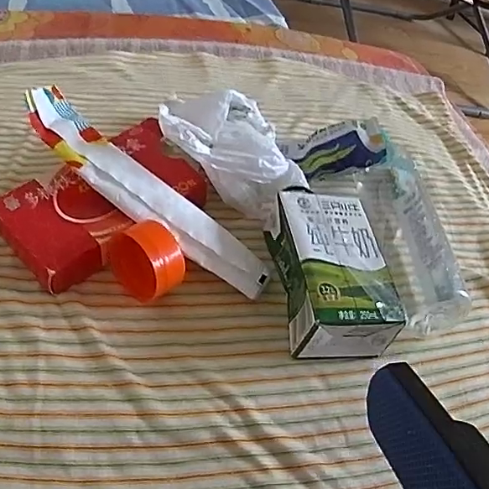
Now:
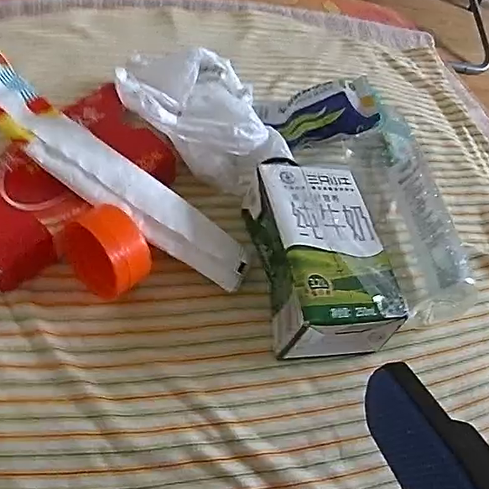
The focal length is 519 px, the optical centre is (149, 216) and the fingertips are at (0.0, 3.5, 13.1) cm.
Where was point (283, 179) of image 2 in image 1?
[300, 204]
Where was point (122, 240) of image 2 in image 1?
[162, 250]
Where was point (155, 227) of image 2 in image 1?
[190, 242]
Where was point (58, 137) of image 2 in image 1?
[107, 163]
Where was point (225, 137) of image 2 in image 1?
[250, 167]
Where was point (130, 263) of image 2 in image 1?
[169, 270]
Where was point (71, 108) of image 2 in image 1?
[117, 138]
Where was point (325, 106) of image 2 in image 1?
[338, 144]
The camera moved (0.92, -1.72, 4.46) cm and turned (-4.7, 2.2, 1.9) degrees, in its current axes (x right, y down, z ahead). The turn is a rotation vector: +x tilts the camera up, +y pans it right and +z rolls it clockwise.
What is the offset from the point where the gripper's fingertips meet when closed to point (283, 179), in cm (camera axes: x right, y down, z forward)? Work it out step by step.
Match in image 1: (300, 204)
Lens distortion: small
With the camera's turn undone = (300, 204) rotated by (4.7, -2.2, -1.9) degrees = (278, 157)
Disparity in y = 157 − 179 = -22 px
Pixels from centre = 157 − 216 = -59 px
Depth = (focal length × move down − pixels from centre × move ahead) ÷ disparity = (519 × (-1.72) − (-59) × 4.46) ÷ (-22) = (-892.68 − (-263.14)) ÷ (-22) = -629.54 ÷ (-22) = 28.6 cm
Right of the camera ≈ 7.6 cm
Down from the camera ≈ -2.1 cm
Offset = (right, down, depth) − fingertips = (7.6, -2.1, 28.6) − (0.0, 3.5, 13.1) = (7.6, -5.6, 15.5) cm
Between the fingers? no
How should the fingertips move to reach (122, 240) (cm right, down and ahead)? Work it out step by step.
Match in image 1: (162, 250)
Lens distortion: small
With the camera's turn undone = (162, 250) rotated by (4.7, -2.2, -1.9) degrees = (142, 207)
Disparity in y = 207 − 240 = -33 px
Pixels from centre = 207 − 216 = -9 px
Depth = (focal length × move down − pixels from centre × move ahead) ÷ disparity = (519 × (-1.72) − (-9) × 4.46) ÷ (-33) = (-892.68 − (-40.14)) ÷ (-33) = -852.54 ÷ (-33) = 25.8 cm
Right of the camera = (x − centre x) × depth ÷ focal length = (122 − 149) × 25.8 ÷ 519 = -1.3 cm
Down from the camera = (y − centre y) × depth ÷ focal length = (240 − 216) × 25.8 ÷ 519 = 1.2 cm
Offset = (right, down, depth) − fingertips = (-1.3, 1.2, 25.8) − (0.0, 3.5, 13.1) = (-1.3, -2.3, 12.7) cm
Between the fingers? no
